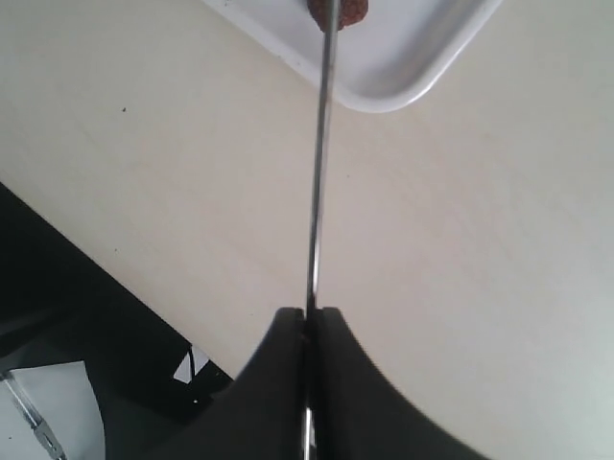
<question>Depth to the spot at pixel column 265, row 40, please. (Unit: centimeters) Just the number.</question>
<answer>21.5</answer>
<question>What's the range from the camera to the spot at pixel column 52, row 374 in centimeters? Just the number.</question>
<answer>41.1</answer>
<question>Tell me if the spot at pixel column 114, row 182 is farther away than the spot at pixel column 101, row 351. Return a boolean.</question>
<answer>False</answer>
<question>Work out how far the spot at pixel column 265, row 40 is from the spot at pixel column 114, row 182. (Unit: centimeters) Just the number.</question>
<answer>11.5</answer>
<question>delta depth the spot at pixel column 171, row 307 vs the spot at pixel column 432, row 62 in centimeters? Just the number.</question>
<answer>7.6</answer>
